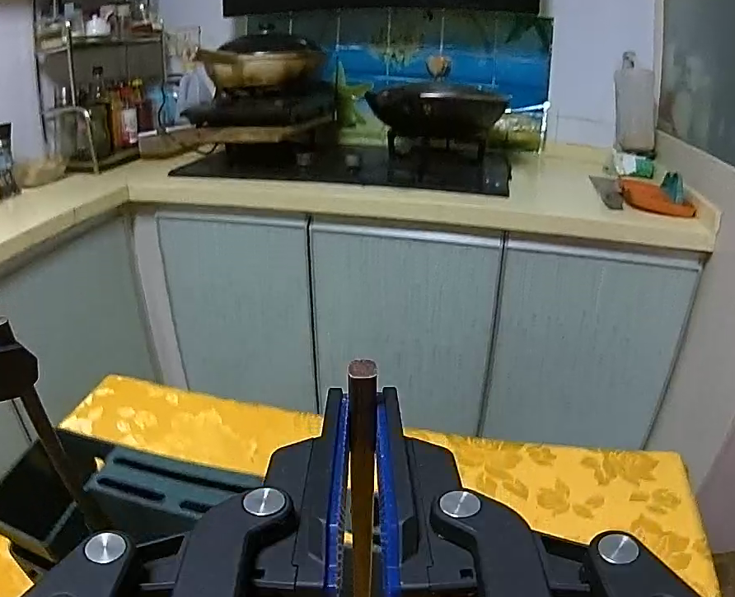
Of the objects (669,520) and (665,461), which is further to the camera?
(665,461)

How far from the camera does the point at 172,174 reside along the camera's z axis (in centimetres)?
106.3

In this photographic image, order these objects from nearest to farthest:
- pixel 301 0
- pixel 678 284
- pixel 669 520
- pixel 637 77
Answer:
pixel 669 520, pixel 678 284, pixel 637 77, pixel 301 0

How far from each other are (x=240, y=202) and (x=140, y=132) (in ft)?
1.74

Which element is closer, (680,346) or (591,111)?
(680,346)

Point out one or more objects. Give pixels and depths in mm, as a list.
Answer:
- dark green utensil holder (156,488): 221 mm

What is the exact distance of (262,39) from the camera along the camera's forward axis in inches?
41.60

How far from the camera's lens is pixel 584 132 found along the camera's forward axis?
1.24 meters

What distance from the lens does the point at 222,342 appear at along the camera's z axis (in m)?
1.14

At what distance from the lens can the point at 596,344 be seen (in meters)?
0.90

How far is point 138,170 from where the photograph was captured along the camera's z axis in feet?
3.77

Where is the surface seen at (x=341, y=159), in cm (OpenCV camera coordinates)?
(-6.0, -32.1, 114.2)

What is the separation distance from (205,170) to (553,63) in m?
0.93

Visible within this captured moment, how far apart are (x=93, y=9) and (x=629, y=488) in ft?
5.10

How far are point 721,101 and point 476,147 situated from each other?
0.57 meters

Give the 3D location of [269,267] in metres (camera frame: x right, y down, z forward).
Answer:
(-0.197, -0.063, 1.012)

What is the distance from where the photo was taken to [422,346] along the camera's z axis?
1001 millimetres

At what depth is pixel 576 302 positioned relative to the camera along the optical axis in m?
0.87
